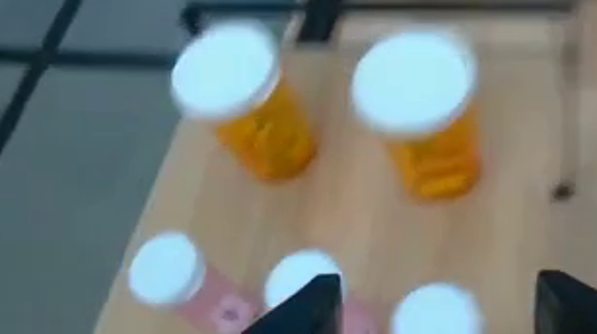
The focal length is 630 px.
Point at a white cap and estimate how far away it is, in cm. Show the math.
Position in the image: (415, 80)
Endpoints: (352, 83), (475, 83)
Apparent size = 475 − 352 = 123 px
Real size ≈ 4.6 cm
Depth = focal length × real size / apparent size = 630 × 4.6 / 123 = 23.6 cm
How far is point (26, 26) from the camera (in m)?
1.973
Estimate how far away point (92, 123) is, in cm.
169.8
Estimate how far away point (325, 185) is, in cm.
29.6
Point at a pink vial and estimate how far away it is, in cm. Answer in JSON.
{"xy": [175, 284], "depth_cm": 22.1}
